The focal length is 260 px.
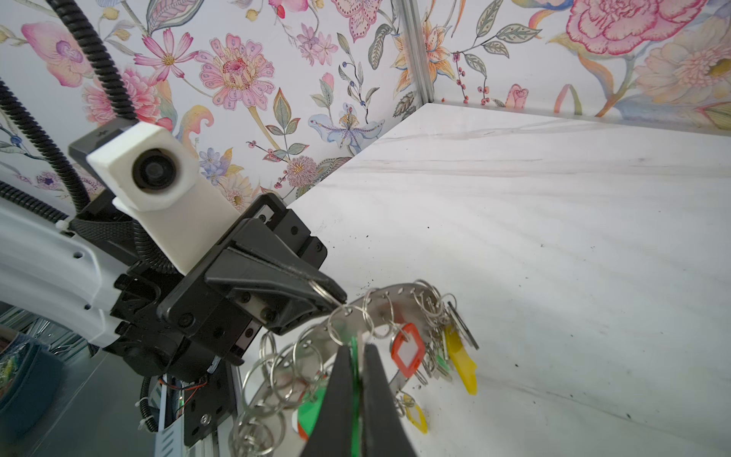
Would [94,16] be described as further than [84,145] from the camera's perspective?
Yes

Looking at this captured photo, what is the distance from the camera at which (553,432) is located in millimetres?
219

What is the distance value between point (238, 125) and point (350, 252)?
15.58 inches

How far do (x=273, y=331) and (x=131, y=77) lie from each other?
0.572 metres

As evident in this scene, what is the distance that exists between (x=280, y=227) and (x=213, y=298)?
0.064 meters

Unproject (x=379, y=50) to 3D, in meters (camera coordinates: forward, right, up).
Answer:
(0.699, 0.067, 0.422)

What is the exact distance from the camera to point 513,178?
0.434m

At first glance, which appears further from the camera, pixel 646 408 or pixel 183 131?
pixel 183 131

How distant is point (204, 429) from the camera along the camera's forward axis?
32.7cm

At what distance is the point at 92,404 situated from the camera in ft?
1.441

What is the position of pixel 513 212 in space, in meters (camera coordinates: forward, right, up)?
(0.387, 0.240, 0.005)

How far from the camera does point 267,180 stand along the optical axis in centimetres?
67.7

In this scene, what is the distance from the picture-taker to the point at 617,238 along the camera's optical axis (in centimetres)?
30.6

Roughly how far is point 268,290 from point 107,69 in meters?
0.140

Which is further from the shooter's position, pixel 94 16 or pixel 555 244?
pixel 94 16

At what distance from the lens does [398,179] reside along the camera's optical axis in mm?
561

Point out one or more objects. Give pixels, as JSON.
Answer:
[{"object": "keys", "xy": [457, 320]}]

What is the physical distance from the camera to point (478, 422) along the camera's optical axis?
0.791 ft
